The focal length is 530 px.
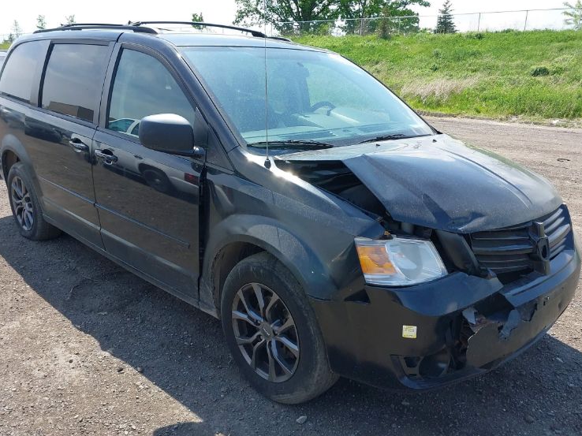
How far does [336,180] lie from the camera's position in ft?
8.69

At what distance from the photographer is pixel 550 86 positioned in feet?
62.7

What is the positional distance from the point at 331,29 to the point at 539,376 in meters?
36.4

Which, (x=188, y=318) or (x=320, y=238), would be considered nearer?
(x=320, y=238)

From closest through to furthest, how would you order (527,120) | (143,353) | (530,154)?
1. (143,353)
2. (530,154)
3. (527,120)

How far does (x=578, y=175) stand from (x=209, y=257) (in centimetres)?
680

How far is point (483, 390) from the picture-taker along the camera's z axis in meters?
2.90

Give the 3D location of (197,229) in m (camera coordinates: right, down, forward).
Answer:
(-0.53, 0.06, 3.03)

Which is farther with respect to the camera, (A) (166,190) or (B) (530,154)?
(B) (530,154)

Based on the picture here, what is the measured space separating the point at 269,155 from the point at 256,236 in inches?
18.3

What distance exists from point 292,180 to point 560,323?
2.29 m

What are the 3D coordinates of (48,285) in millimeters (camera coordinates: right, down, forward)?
(-1952, 540, 4272)

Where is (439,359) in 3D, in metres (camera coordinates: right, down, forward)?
(0.66, 0.63, 2.34)

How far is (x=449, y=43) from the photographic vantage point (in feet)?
97.2

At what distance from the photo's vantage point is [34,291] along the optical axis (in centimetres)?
417

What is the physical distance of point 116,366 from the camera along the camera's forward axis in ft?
10.4

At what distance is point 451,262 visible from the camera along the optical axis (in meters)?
2.34

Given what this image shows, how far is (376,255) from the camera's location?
2295 millimetres

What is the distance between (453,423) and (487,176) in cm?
127

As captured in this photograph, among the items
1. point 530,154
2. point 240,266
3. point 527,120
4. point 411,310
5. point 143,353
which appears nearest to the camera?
point 411,310

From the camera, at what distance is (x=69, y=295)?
4.09 meters

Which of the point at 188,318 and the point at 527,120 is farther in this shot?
the point at 527,120

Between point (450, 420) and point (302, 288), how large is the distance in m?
1.05
